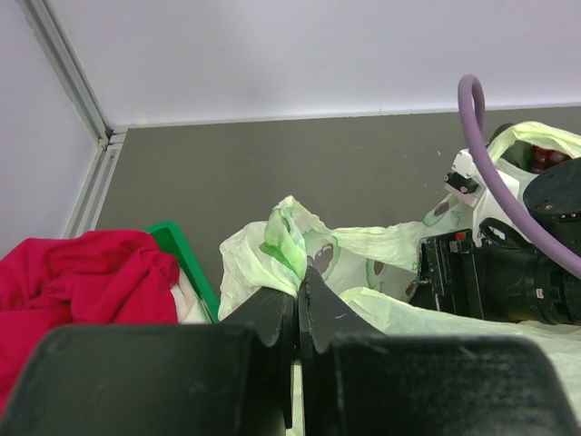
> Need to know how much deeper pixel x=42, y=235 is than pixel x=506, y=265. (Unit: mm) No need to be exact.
About 256 mm.
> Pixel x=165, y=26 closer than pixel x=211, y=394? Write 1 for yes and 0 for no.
0
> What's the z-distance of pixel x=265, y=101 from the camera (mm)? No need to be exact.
Its depth is about 679 mm.
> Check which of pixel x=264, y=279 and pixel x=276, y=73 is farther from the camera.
Pixel x=276, y=73 is farther.
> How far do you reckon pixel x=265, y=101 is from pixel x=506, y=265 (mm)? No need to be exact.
Estimated: 535 mm.
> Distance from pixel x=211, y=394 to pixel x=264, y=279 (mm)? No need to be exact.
Looks like 87 mm.
